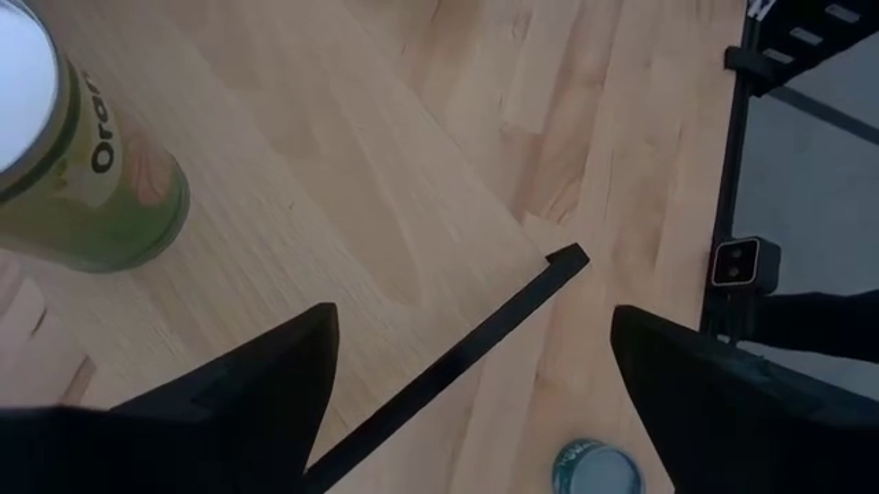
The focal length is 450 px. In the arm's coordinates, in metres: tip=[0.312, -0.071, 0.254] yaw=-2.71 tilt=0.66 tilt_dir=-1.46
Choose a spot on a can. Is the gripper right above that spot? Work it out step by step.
Can: at (92, 183)
Spot straight below the gripper: (410, 351)
Error right in the picture ≈ -0.112 m
Error up in the picture ≈ 0.045 m
Picture right, in the arm's axes = (cos(yaw), sin(yaw)) = (cos(-2.71), sin(-2.71)) = (-0.908, -0.418)
Picture up, in the arm's axes = (-sin(yaw), cos(yaw)) = (0.418, -0.908)
Move = error right * picture right + error up * picture up = -0.112 * (-0.908, -0.418) + 0.045 * (0.418, -0.908) = (0.121, 0.006) m
Goal = tip + move = (0.312, -0.071) + (0.121, 0.006) = (0.433, -0.065) m
Length of the move = sqrt(0.121^2 + 0.006^2) = 0.121 m
Lined up (within 0.02 m)? 0.121 >= 0.02, so no
